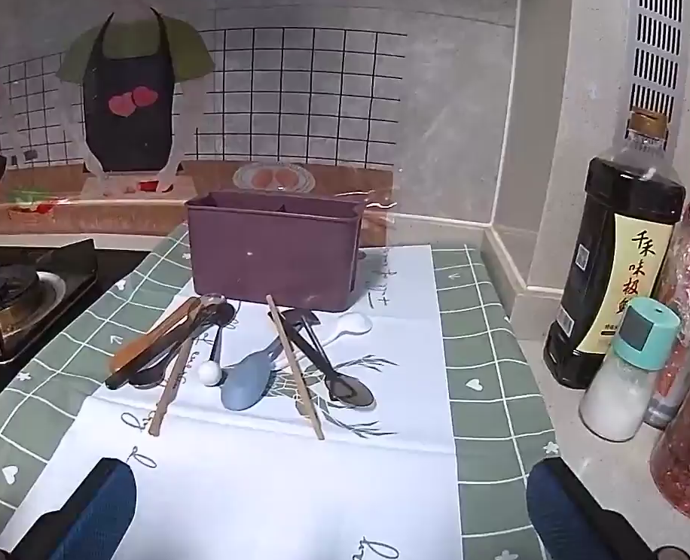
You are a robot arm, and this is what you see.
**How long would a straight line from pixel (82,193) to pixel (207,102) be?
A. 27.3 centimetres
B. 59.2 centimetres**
A

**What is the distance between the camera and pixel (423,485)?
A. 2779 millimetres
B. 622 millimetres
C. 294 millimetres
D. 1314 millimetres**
C

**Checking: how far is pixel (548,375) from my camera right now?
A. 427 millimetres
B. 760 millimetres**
A

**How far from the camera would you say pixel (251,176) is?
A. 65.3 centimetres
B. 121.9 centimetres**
A

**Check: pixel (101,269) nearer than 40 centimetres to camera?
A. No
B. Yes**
A

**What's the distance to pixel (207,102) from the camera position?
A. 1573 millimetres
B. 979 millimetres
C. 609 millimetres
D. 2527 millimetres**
C

